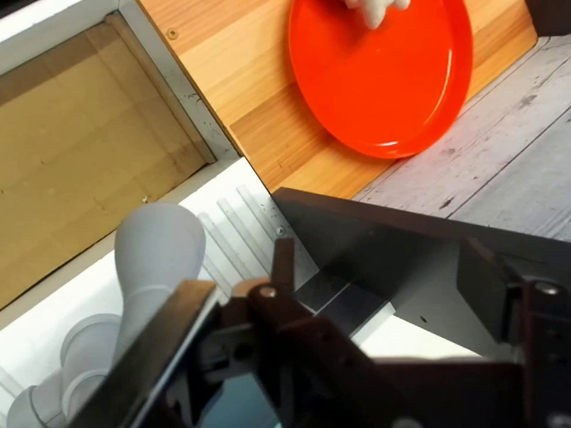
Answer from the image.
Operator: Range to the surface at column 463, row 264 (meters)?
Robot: 0.164m.
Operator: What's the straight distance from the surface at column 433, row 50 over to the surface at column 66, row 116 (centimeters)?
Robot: 31.9cm.
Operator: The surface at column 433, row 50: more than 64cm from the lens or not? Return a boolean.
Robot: False
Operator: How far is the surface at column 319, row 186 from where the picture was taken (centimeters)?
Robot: 35.4cm.
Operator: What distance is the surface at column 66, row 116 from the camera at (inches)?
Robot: 15.0in.
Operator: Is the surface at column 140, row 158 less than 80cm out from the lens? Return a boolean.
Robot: True
